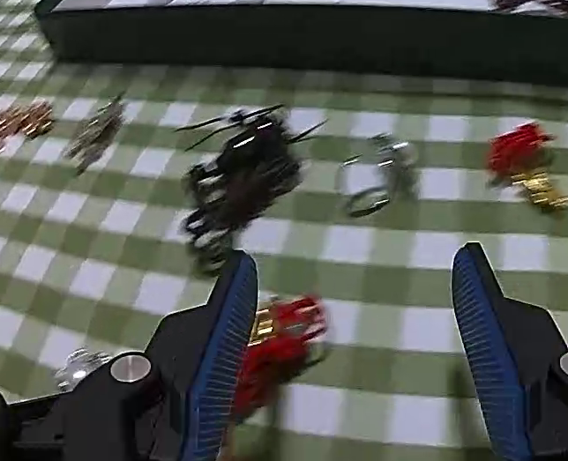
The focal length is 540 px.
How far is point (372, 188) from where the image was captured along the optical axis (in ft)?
0.625

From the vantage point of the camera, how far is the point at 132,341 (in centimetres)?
16.9

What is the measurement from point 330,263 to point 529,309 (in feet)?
0.290

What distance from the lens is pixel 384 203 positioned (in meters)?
0.185

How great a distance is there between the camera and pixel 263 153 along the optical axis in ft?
0.644

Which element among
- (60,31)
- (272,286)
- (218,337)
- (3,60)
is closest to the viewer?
(218,337)

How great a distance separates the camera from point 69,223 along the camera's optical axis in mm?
204

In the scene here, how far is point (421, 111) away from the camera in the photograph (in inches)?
8.23

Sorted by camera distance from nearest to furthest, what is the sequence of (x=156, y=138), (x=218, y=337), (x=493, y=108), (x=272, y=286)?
(x=218, y=337) → (x=272, y=286) → (x=493, y=108) → (x=156, y=138)

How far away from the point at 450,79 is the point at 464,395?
0.137 metres

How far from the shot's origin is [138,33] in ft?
0.795

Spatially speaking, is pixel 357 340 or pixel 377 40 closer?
pixel 357 340

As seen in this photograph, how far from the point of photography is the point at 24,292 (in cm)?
18.7

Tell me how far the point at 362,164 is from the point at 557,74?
94 millimetres

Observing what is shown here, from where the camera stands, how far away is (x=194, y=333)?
9.6 centimetres

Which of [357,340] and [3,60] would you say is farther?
[3,60]

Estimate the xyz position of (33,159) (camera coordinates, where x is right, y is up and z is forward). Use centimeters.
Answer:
(-11.7, 2.8, 23.1)

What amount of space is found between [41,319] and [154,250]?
0.050m

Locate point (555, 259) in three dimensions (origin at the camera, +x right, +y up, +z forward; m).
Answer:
(0.086, -0.012, 0.159)

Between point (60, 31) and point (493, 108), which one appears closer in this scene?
point (493, 108)

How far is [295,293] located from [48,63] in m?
0.211

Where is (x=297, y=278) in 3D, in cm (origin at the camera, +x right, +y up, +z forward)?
(0.4, -1.5, 17.4)

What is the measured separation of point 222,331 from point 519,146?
0.429ft
